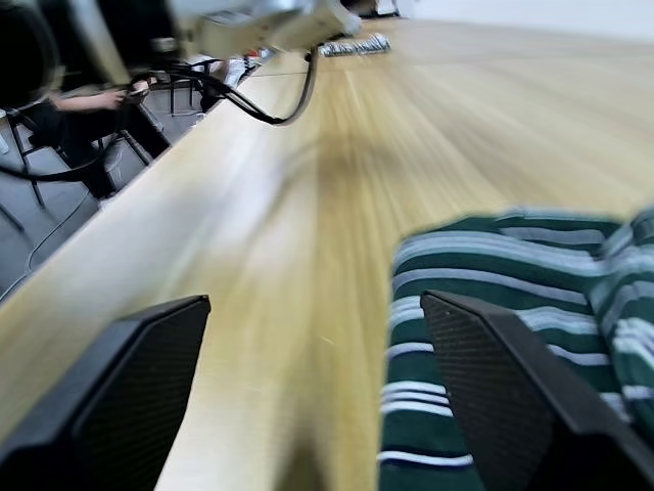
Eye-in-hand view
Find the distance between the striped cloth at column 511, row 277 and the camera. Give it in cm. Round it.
~16 cm

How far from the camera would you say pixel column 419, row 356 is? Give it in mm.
~131 mm

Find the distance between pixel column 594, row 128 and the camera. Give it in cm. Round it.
~30 cm

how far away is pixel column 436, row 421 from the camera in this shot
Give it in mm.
~112 mm

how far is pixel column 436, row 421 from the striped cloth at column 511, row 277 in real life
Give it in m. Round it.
~0.09 m

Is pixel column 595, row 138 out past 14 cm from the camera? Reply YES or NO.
YES

